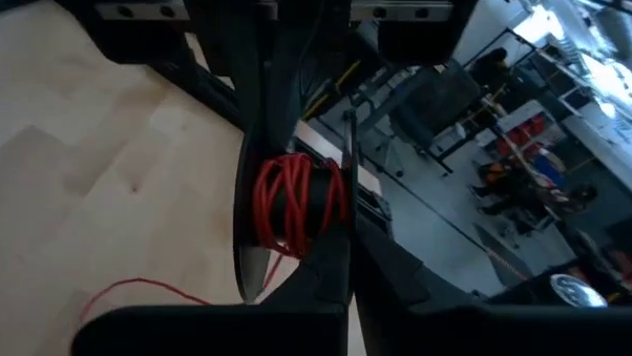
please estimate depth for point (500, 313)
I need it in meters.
That's 0.03 m.
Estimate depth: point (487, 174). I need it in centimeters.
It's roughly 479 cm from the lens.
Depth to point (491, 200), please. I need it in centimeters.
Roughly 470 cm from the viewpoint.
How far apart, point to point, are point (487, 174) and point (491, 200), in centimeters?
Straight line: 36 cm.
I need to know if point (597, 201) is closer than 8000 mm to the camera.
yes
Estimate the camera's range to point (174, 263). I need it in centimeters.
I'd estimate 39 cm.
